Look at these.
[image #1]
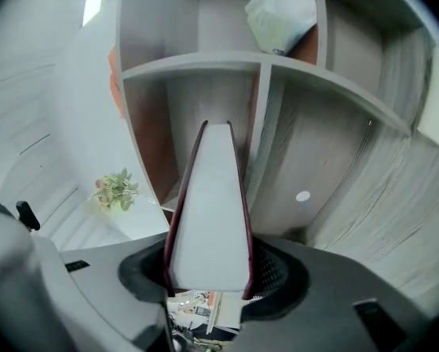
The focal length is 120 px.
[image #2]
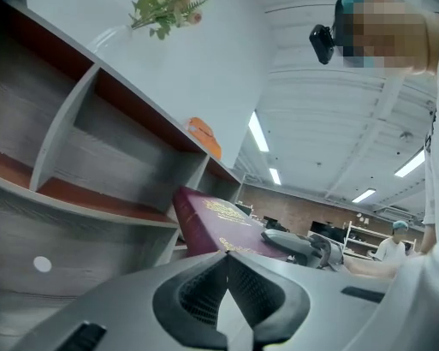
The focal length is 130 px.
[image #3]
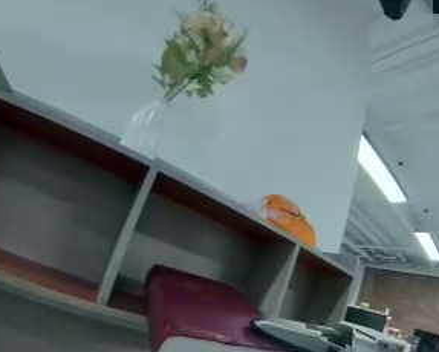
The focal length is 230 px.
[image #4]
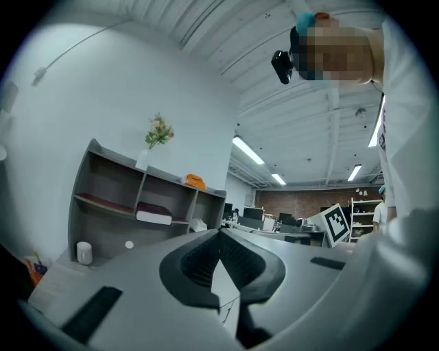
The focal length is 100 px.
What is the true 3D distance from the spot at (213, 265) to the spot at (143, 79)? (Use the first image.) Roughly 29.9 cm.
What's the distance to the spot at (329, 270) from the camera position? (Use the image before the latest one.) Roughly 54.8 cm.
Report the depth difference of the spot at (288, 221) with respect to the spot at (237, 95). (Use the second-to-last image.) Roughly -12.4 cm.
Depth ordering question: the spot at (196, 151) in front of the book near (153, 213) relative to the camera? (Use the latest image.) No.
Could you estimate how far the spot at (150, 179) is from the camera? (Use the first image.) Roughly 25.9 cm.
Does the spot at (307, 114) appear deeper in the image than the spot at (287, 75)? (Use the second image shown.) Yes.
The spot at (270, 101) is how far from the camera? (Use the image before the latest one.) Roughly 66.8 cm.
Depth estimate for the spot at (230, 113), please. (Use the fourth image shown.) Roughly 116.7 cm.
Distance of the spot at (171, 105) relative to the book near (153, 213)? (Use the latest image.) Roughly 78.7 cm.
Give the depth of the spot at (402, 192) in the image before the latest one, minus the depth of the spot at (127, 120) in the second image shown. 166.8 cm.
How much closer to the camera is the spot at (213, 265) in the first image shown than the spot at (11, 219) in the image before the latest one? 24.7 cm.
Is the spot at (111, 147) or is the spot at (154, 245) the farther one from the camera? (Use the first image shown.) The spot at (111, 147).
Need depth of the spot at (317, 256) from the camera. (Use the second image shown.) Roughly 15.6 cm.
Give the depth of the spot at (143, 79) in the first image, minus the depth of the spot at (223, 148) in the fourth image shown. -86.8 cm.
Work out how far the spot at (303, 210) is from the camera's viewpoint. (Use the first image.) Roughly 39.2 cm.
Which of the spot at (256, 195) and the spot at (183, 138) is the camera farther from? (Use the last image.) The spot at (256, 195).
